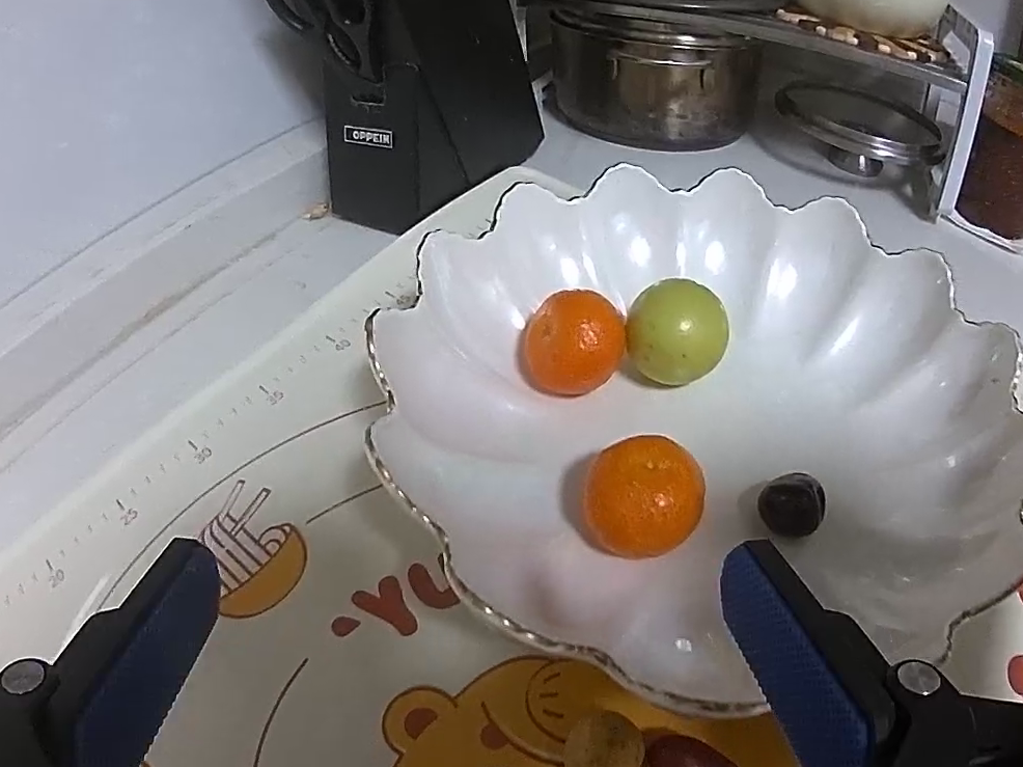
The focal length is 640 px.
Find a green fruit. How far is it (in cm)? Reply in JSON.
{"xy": [678, 330], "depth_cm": 26.9}
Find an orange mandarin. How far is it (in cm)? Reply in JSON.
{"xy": [574, 344], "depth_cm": 27.5}
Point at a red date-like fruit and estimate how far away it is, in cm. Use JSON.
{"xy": [693, 764], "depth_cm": 16.4}
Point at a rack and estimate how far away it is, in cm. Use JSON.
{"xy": [918, 70], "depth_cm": 34.6}
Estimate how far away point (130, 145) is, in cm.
34.2
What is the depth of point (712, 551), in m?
0.23
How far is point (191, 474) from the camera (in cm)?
28.8
